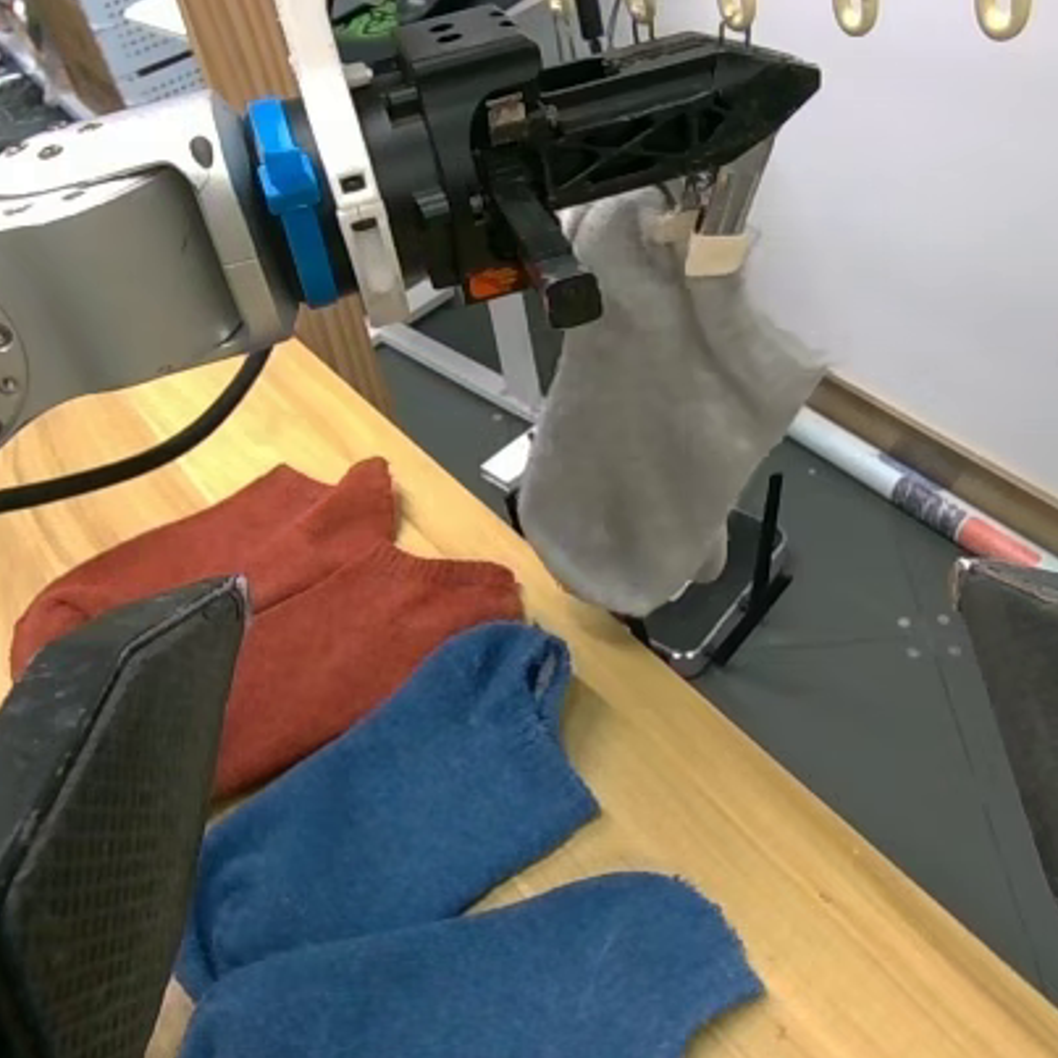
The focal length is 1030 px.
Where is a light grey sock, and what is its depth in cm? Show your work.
Position in the image: (670, 395)
Edges: (551, 389), (786, 427)
Apparent size = sqrt((786 - 551)**2 + (427 - 389)**2) = 238 px
Real size ~ 8.1 cm
Depth = focal length * real size / apparent size = 1030 * 8.1 / 238 = 35.1 cm
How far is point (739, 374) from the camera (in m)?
0.329
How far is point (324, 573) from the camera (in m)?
0.467
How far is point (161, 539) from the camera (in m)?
0.501
